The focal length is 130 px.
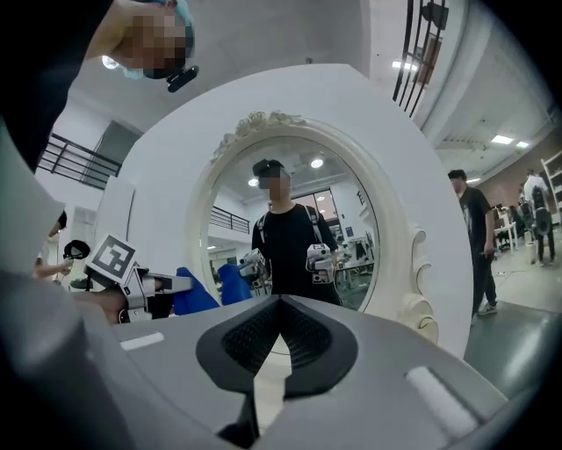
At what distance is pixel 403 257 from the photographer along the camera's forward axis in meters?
0.180

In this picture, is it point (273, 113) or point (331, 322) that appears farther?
point (273, 113)

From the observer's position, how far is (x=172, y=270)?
1.259ft

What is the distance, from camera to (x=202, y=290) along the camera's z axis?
0.789 feet

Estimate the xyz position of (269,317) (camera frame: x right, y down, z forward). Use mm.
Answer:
(-9, 67, 87)

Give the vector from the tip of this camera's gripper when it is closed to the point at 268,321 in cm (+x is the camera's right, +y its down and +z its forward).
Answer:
(-0.2, 1.6, -2.1)

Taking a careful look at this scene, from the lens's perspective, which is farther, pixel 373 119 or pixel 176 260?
pixel 176 260

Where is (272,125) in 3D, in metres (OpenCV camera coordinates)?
(-0.022, -0.282, 0.313)

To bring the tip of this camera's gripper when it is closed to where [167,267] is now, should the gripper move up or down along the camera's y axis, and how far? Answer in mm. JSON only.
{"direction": "down", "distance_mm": 98}

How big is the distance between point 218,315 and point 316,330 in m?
0.059

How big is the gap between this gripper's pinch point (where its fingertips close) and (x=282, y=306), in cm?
1.6

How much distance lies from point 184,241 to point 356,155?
508mm

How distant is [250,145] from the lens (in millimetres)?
364

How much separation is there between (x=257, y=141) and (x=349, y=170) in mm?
273

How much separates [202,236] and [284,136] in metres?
0.381

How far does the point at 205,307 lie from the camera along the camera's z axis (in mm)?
224

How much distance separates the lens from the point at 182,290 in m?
0.202

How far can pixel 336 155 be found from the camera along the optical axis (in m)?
0.278

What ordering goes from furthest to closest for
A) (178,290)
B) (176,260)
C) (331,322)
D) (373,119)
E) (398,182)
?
(176,260) → (373,119) → (398,182) → (178,290) → (331,322)

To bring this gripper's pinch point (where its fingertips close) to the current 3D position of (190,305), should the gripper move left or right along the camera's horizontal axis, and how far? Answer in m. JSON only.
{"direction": "left", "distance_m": 0.166}

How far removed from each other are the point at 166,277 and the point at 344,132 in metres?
0.468

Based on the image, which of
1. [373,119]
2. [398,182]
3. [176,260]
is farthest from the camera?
[176,260]

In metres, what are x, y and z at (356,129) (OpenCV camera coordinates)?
(0.206, -0.269, 0.287)

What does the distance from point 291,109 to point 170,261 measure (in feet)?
2.252

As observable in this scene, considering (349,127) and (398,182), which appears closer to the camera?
(398,182)

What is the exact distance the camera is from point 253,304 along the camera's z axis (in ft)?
0.289

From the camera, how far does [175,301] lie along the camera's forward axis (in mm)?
193
